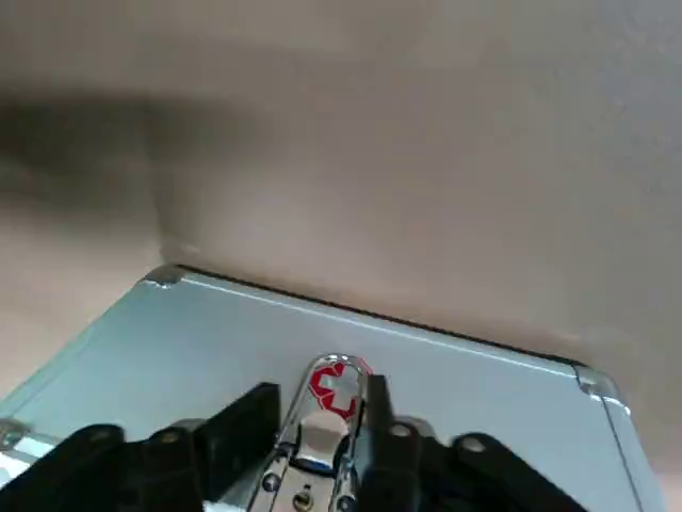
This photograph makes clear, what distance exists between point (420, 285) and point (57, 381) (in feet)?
0.52

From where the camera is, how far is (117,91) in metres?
0.19

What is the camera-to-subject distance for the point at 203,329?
0.629 feet

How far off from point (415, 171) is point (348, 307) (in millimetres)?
83

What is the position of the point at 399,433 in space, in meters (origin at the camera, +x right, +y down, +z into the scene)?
(0.015, 0.044, 0.107)

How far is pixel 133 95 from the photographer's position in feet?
0.61

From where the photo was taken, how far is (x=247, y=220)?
8.17 inches

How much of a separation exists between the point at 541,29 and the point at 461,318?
126 mm

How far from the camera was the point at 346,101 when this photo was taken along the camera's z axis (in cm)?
16.5

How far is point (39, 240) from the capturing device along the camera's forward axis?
254 mm

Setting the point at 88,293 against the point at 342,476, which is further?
the point at 88,293

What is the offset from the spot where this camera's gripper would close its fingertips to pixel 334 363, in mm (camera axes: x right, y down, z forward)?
(5, -8, 20)

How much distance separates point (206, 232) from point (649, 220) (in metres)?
0.20

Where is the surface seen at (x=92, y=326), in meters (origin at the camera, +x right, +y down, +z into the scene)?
(-0.113, 0.029, 0.186)

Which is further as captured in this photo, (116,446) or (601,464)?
(601,464)

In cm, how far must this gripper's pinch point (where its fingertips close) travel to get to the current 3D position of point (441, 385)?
5.6

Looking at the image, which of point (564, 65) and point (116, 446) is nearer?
point (116, 446)

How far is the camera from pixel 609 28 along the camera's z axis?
132mm

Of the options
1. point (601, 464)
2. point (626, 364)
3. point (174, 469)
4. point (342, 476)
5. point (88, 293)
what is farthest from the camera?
point (88, 293)

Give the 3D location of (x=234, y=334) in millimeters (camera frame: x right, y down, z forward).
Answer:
(-50, 33, 191)

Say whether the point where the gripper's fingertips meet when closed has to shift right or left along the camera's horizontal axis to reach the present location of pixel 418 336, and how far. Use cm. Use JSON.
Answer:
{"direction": "right", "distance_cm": 4.5}

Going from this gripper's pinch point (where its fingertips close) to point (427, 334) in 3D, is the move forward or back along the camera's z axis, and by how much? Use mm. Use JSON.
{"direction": "forward", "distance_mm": 49}

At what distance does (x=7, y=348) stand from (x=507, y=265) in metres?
0.38

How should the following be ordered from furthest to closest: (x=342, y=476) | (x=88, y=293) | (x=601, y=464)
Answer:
(x=88, y=293) > (x=601, y=464) > (x=342, y=476)

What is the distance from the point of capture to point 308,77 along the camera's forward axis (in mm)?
163

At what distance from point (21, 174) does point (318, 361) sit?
0.656 feet

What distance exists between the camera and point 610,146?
150mm
